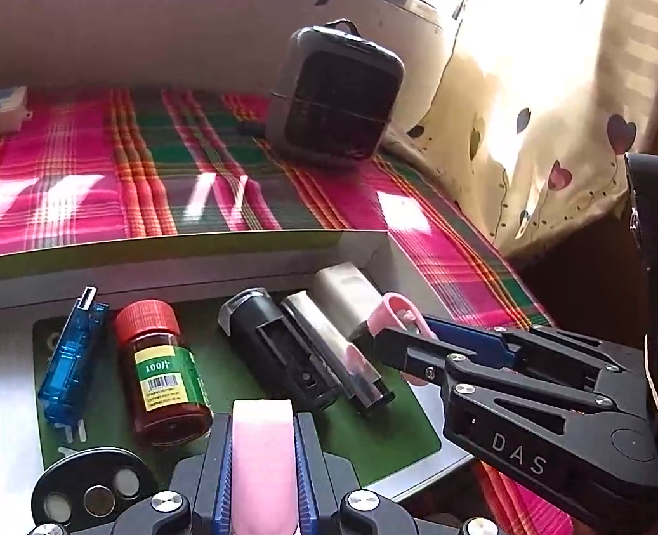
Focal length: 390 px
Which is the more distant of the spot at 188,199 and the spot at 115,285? The spot at 188,199.
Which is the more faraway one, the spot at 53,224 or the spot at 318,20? The spot at 318,20.
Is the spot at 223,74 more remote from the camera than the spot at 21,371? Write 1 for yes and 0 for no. 1
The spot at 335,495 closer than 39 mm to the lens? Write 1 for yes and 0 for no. 0
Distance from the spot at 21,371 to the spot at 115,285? 63 mm.
